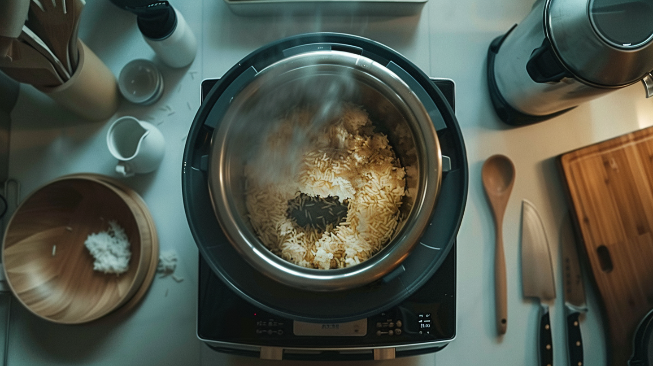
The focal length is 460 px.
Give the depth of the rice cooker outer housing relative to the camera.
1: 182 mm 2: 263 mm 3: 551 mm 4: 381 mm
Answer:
3: 551 mm
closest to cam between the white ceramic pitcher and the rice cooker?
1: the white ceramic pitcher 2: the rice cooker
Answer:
2: the rice cooker
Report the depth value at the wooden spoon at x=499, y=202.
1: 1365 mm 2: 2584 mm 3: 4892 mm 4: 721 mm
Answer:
4: 721 mm
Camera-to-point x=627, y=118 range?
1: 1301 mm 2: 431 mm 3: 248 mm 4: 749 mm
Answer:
4: 749 mm
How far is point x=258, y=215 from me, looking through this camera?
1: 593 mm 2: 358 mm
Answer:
1: 593 mm
